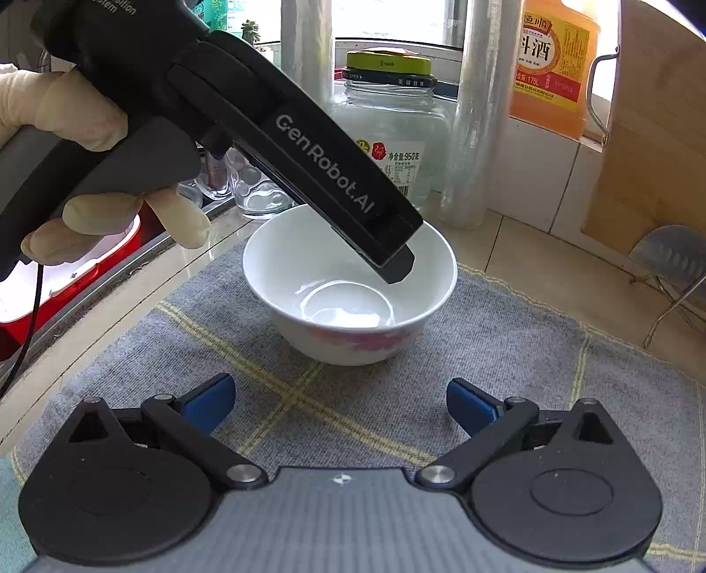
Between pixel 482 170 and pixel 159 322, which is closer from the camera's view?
pixel 159 322

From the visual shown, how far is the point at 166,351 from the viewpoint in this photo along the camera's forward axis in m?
0.174

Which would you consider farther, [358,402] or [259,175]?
[259,175]

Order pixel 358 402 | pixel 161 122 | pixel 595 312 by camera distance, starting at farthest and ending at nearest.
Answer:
pixel 595 312 → pixel 358 402 → pixel 161 122

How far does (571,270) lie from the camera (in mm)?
250

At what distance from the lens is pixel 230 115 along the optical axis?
0.071 meters

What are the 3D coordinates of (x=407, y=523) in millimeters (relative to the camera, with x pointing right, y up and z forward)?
(10, -34, 41)

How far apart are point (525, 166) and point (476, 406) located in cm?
27.4

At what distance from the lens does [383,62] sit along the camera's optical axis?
198mm

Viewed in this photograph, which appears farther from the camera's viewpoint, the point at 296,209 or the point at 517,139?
the point at 517,139

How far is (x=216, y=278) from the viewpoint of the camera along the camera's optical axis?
22.0 centimetres

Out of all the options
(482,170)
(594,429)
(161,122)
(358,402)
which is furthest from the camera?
(482,170)

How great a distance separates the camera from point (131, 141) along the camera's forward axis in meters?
0.087

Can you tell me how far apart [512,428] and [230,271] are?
0.673ft

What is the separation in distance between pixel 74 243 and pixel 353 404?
0.150 metres

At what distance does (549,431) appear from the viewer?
74 mm

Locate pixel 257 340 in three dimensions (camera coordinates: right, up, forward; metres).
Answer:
(-0.048, -0.022, 0.183)

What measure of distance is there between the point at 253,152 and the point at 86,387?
166mm

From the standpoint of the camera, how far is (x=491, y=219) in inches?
12.04

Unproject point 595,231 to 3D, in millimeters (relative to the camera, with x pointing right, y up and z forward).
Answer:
(192, 53, 189)

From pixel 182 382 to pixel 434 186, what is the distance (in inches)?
10.25

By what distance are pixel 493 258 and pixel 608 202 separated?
113 millimetres

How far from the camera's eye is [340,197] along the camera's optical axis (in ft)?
0.310
